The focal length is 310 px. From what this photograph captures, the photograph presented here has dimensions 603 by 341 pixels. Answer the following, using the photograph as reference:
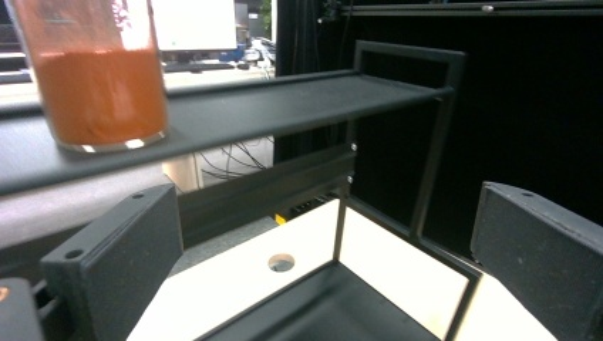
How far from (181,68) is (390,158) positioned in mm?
1197

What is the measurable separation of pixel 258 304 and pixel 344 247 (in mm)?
199

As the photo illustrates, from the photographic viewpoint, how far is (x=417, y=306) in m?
0.45

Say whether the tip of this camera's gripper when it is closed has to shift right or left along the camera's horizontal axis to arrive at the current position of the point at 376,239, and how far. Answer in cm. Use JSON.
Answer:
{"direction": "right", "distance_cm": 13.4}

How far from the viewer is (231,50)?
1.90 m

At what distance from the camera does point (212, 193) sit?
30.4 cm

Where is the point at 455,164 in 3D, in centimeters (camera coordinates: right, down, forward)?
(54.4, -2.5, 108.6)

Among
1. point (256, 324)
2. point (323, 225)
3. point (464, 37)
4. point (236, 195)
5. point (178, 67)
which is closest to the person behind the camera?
point (236, 195)

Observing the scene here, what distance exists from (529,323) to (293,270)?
0.35 metres

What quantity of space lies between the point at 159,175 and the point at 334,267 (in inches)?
75.35

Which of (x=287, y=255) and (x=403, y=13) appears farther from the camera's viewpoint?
(x=403, y=13)

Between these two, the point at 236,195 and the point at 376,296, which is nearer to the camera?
the point at 236,195

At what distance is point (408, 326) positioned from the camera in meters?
0.42

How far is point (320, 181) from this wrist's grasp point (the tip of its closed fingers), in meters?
0.26

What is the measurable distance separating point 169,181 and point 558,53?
6.585 ft

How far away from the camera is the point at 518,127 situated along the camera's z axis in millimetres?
920

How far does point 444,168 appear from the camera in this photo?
111.9cm

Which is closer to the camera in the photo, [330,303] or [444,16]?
[330,303]

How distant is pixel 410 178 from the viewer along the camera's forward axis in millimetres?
1202

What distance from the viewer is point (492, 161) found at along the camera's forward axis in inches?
39.04

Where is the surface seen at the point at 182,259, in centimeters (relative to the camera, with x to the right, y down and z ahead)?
(-21.4, 15.9, 55.5)

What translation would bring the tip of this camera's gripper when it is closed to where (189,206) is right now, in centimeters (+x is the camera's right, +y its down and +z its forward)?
(-11.5, 2.6, 17.8)

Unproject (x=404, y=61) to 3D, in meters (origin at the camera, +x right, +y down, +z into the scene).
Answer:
(0.382, -0.406, 1.140)

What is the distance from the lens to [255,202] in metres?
0.33

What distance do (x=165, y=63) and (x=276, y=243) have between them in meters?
1.56

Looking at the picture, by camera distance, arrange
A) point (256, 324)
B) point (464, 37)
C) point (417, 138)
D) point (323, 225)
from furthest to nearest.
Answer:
point (417, 138) > point (464, 37) > point (323, 225) > point (256, 324)

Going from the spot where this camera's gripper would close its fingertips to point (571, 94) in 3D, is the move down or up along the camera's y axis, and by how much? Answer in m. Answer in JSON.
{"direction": "up", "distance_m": 0.212}
